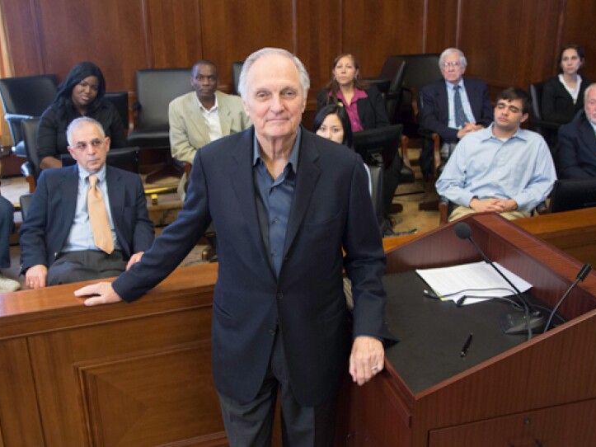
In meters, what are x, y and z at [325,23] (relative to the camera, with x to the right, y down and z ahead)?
(0.26, -1.88, 6.21)

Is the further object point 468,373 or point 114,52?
point 114,52

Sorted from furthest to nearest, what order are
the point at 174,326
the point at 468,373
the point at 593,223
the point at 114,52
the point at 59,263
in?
the point at 114,52, the point at 59,263, the point at 593,223, the point at 174,326, the point at 468,373

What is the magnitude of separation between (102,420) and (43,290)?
17.4 inches

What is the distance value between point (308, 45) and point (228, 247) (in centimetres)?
494

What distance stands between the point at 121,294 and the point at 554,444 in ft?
3.86

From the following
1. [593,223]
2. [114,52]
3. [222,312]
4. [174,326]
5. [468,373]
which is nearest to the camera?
[468,373]

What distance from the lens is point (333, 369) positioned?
166cm

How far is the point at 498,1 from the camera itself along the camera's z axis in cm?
616

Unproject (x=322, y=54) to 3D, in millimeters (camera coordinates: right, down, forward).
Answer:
(234, -1608, 6268)

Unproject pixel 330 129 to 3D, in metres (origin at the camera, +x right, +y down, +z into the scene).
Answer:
(0.16, -0.47, 3.26)

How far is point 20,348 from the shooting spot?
1857mm

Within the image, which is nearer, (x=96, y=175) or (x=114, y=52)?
(x=96, y=175)

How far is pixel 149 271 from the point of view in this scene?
176cm

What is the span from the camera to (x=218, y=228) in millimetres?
1598

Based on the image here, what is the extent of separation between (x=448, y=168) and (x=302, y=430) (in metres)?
2.30

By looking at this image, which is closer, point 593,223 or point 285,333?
point 285,333

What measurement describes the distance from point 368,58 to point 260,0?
1.21m

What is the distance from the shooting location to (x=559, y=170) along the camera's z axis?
4.05 metres

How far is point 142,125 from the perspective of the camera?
5566mm

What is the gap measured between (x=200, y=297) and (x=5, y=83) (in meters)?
4.00

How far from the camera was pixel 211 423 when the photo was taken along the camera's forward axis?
2.17m

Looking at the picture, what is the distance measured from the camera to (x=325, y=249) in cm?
156
